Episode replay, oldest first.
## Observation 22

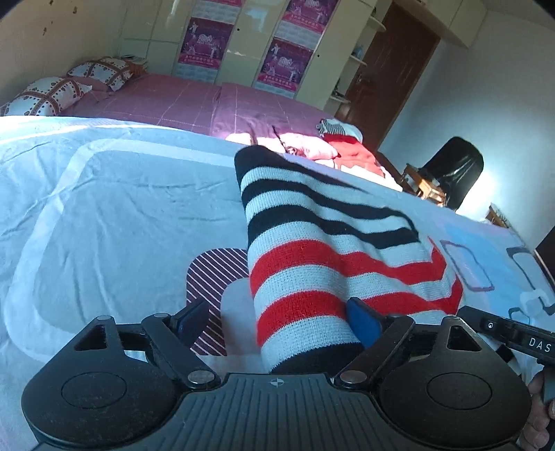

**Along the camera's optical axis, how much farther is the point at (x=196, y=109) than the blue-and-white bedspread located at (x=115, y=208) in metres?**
by 0.97 metres

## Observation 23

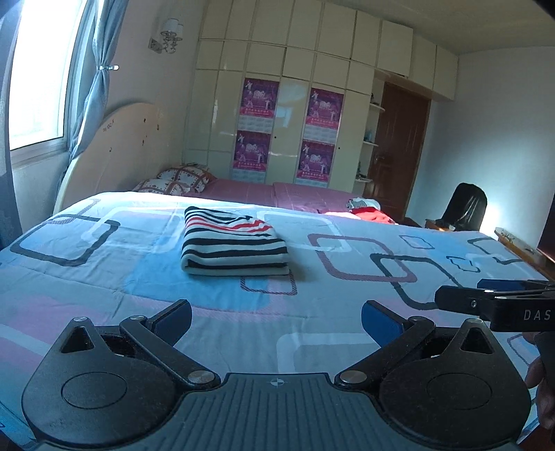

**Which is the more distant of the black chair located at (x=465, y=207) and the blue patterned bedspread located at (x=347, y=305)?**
My answer is the black chair.

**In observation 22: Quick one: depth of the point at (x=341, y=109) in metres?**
The point at (x=341, y=109) sits about 2.90 metres away.

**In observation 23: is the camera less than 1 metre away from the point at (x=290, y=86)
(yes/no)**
No

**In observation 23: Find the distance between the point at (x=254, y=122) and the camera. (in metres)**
Depth: 2.78 metres.

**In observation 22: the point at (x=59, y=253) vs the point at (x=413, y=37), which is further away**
The point at (x=413, y=37) is further.

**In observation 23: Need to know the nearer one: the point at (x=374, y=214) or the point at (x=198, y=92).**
The point at (x=374, y=214), it seems.

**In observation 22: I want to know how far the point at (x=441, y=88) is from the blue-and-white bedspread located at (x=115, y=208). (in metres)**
I get 3.60 metres.

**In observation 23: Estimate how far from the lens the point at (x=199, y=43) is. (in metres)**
Somewhere near 2.27 metres.

